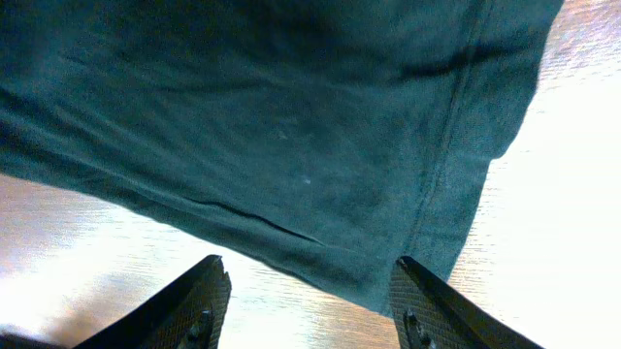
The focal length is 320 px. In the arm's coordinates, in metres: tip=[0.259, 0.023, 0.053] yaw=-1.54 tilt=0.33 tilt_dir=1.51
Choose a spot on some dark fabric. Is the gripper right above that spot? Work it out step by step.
Dark fabric: at (294, 126)
Where the gripper would land: (353, 194)
Offset right in the image ≈ -0.030 m
Offset up in the image ≈ 0.032 m
Image right, in the arm's axes = (cos(yaw), sin(yaw)) = (cos(-1.54), sin(-1.54)) = (0.031, -1.000)
Image up, in the arm's axes = (-sin(yaw), cos(yaw)) = (1.000, 0.031)
Move = offset right · image right + offset up · image up = -0.030 · (0.031, -1.000) + 0.032 · (1.000, 0.031) = (0.031, 0.031) m
Goal = tip + move = (0.259, 0.023) + (0.031, 0.031) = (0.290, 0.054) m
Length of the move = √(0.031² + 0.031²) = 0.044 m
Lined up (within 0.02 m)? 0.044 ≥ 0.02, so no
